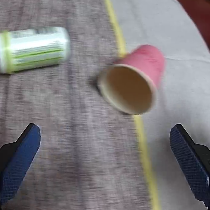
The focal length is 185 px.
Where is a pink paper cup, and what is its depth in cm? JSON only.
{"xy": [133, 78], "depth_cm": 20.7}
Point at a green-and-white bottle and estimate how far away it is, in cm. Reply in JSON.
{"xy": [31, 54], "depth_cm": 20.4}
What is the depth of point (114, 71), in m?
0.217
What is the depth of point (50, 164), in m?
0.181
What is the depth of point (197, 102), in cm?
29.5
